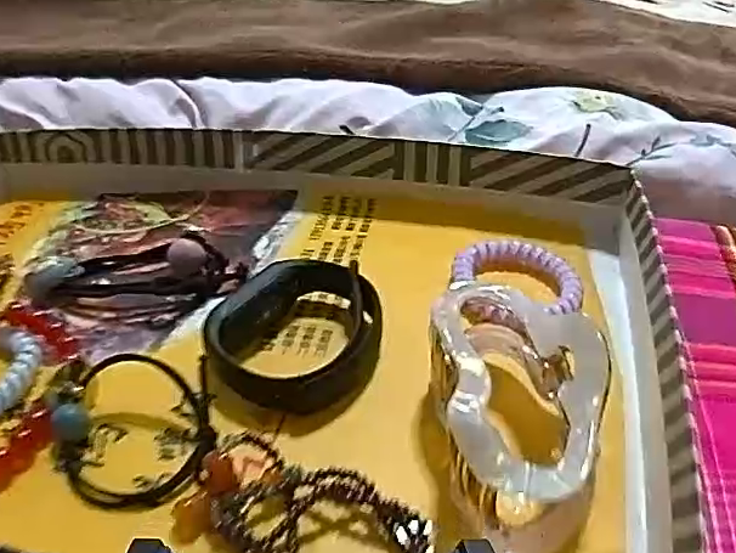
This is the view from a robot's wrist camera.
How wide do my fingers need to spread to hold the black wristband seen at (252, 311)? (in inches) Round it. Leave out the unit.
2
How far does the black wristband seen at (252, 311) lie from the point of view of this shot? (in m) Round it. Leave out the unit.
0.26
